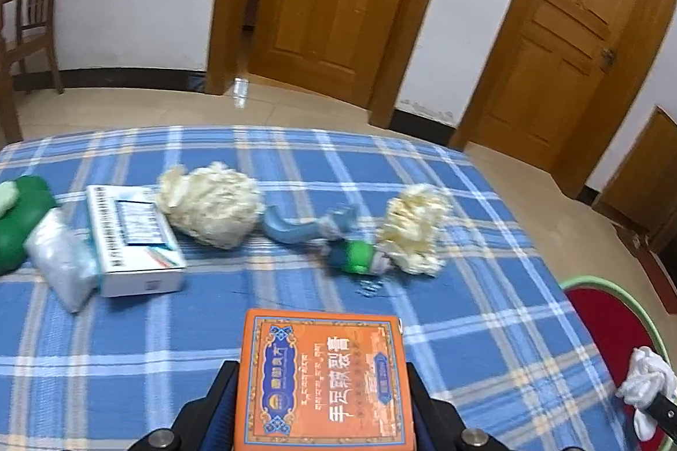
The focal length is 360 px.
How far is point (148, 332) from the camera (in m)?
0.179
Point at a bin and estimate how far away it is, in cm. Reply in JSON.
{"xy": [611, 324], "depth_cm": 35.3}
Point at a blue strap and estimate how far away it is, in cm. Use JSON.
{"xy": [304, 229], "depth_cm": 22.5}
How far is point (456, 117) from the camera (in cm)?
161.1
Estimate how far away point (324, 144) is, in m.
0.345
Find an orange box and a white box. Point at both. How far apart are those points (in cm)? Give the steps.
Orange box: at (324, 394), depth ≈ 8.8 cm
White box: at (136, 243), depth ≈ 18.3 cm
Gap in the image plane ≈ 11.7 cm
Depth gap = 18.3 - 8.8 = 9.5 cm
Distance = √(gap in the image plane² + depth gap²) = √(11.7² + 9.5²) = 15.1 cm
